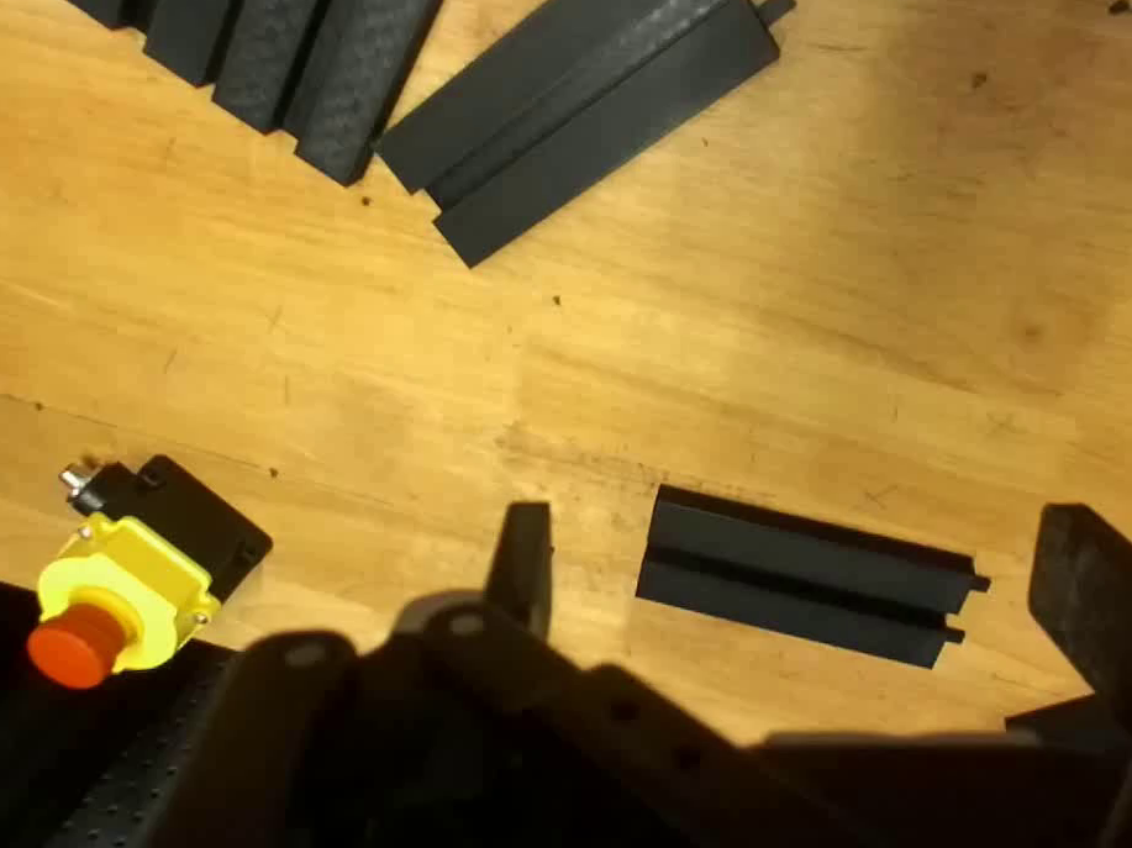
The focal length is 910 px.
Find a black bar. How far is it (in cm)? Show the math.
Location: (201, 43)
Edges: (157, 3), (233, 25)
Size in the image = sqrt((233 - 157)^2 + (25 - 3)^2) = 79 px
Actual size: about 3.0 cm
Distance = focal length * actual size / size in the image = 910 * 3.0 / 79 = 34.6 cm
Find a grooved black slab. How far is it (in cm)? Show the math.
Location: (300, 6)
Edges: (239, 19), (306, 47)
Size in the image = sqrt((306 - 239)^2 + (47 - 19)^2) = 73 px
Actual size: about 2.8 cm
Distance = focal length * actual size / size in the image = 910 * 2.8 / 73 = 34.9 cm
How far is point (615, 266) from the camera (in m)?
0.388
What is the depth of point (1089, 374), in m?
0.373
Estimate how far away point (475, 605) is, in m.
0.117
